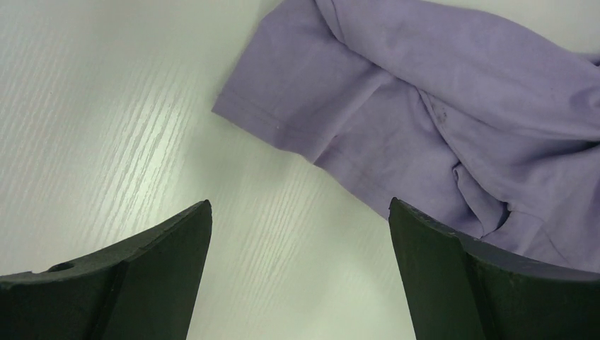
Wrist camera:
left/right shift for the cloth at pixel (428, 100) (m; count right as positive) = 0.108
the cloth depth (m) = 0.262
